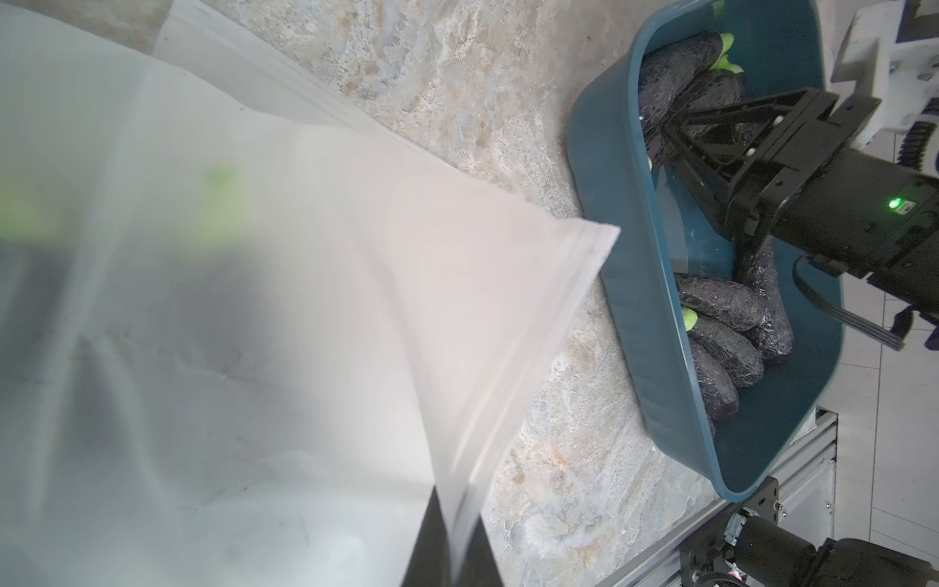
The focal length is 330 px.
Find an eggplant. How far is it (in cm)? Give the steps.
Position in the image: (725, 300)
Edge pixels: (708, 316), (725, 280)
Apparent size = sqrt((725 - 708)**2 + (316 - 280)**2) = 40 px
Actual size ~ 3.5 cm
Depth = focal length * actual size / apparent size = 330 * 3.5 / 40 = 28.9 cm
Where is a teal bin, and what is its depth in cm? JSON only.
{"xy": [745, 435], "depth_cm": 31.7}
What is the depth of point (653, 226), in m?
0.204
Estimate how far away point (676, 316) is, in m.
0.219
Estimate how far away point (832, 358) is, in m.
0.334
